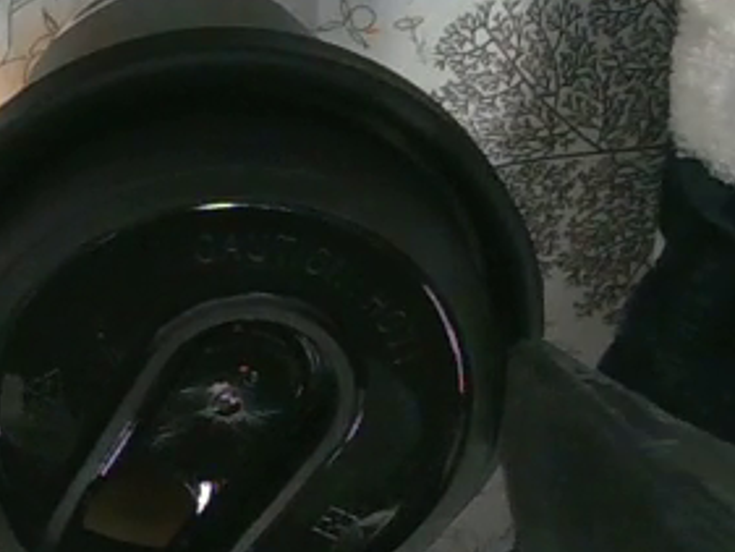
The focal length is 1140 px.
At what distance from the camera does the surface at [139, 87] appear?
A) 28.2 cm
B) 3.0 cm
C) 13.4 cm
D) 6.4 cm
C
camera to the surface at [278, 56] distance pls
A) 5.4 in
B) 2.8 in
A
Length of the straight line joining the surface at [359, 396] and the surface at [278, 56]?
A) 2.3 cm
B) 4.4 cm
B
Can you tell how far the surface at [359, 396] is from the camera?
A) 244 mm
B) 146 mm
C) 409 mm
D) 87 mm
B
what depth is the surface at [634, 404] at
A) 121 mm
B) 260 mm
A
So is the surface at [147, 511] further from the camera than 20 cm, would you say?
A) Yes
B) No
B
